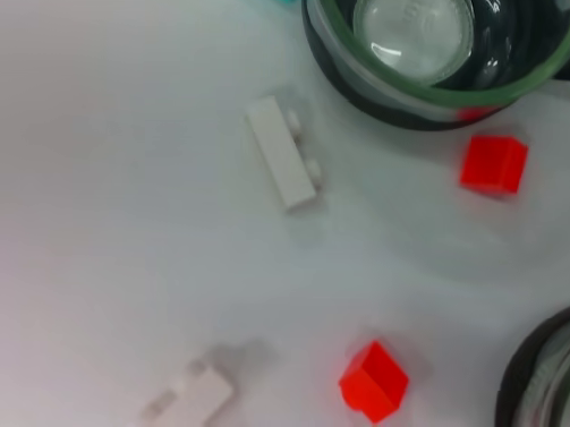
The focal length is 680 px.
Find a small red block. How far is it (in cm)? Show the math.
Position in the image: (374, 379)
Opposite edges: (348, 406), (398, 363)
Span in pixels = √((398 − 348)² + (406 − 363)²) = 66 px
True span ≈ 1.9 cm
Depth = focal length × true span ÷ span in pixels = 680 × 1.9 ÷ 66 = 19.6 cm
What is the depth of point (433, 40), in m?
0.224
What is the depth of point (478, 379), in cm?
20.9
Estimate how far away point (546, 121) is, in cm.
22.7
